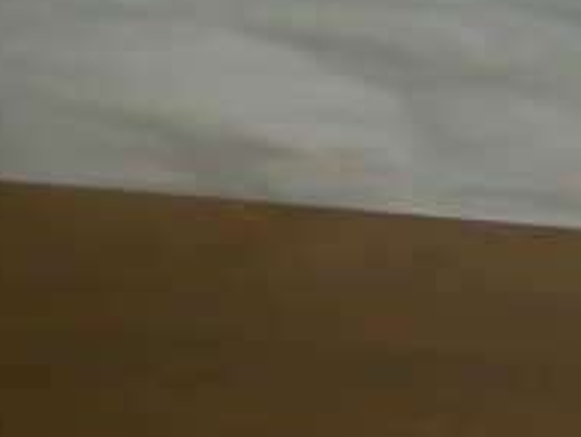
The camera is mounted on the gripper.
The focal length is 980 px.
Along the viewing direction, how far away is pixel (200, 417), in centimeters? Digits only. 43.1
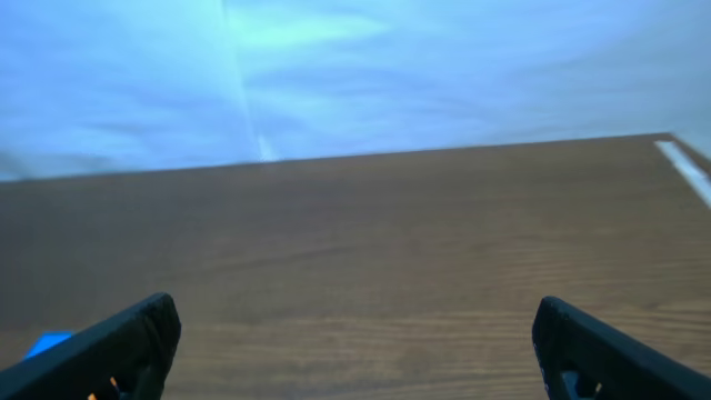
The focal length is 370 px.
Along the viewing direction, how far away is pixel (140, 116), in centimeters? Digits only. 70.2
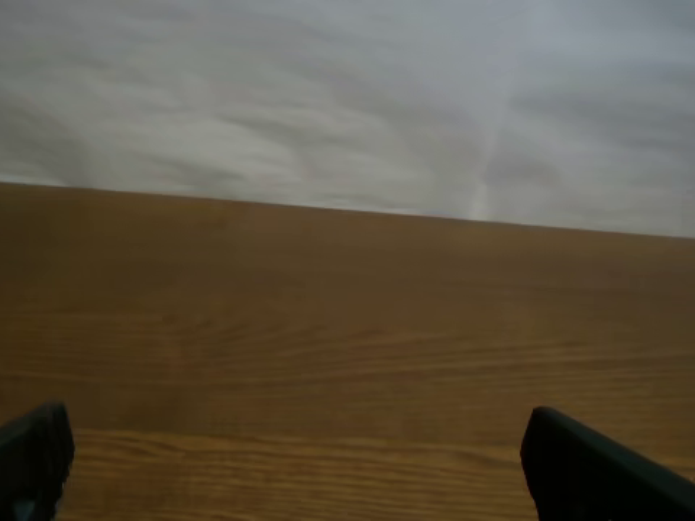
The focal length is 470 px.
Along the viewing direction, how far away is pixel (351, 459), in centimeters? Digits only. 29.9
